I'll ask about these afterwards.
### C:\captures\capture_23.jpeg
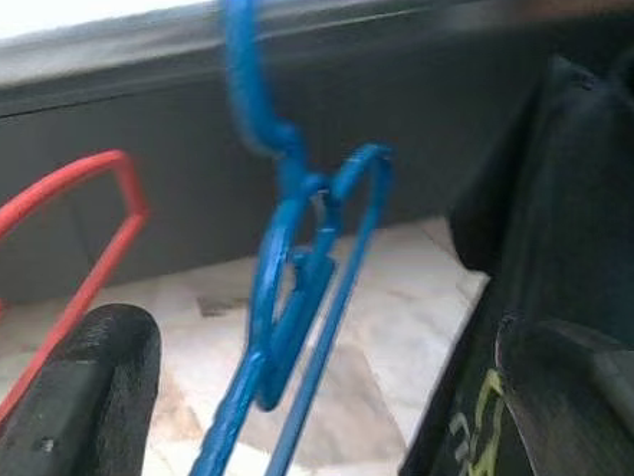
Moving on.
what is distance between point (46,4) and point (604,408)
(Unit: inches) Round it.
roughly 5 in

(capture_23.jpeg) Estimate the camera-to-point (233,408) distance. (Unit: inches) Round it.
roughly 4 in

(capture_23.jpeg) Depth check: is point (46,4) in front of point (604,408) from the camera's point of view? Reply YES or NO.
NO

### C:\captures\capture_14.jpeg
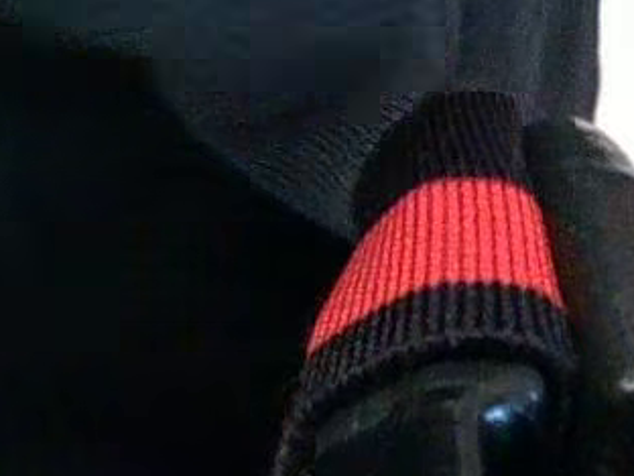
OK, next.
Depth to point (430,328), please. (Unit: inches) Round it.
roughly 2 in

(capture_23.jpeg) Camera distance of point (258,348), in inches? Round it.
roughly 5 in

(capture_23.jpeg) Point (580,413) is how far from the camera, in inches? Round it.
roughly 3 in

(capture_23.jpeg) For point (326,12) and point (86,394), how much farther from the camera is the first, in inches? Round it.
roughly 3 in

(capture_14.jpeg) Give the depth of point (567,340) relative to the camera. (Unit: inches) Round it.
roughly 2 in

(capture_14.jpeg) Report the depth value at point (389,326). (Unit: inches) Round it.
roughly 2 in

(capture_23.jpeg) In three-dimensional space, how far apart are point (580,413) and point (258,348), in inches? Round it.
roughly 3 in

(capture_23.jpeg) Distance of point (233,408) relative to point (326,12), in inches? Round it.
roughly 4 in

